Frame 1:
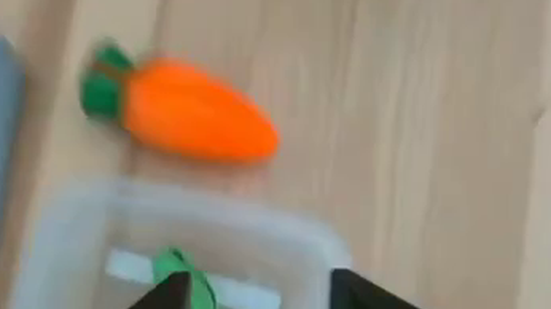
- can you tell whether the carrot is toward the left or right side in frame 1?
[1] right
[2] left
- 2
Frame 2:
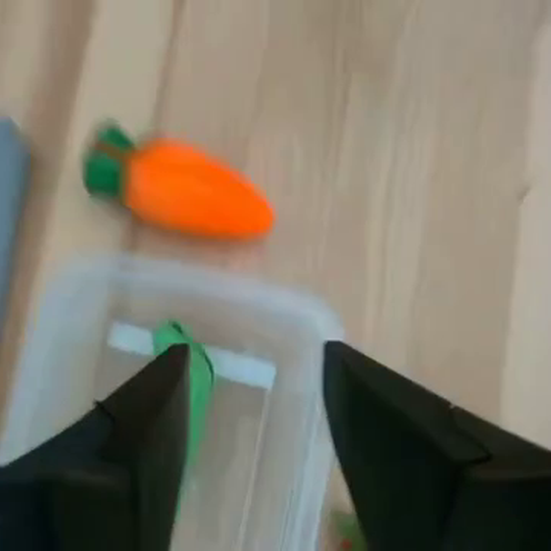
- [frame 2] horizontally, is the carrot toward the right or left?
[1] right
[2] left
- 2
